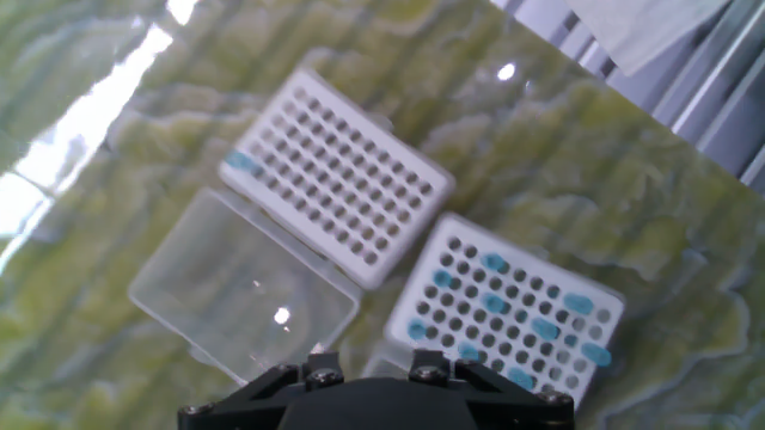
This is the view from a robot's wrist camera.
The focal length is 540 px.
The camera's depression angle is 87°.
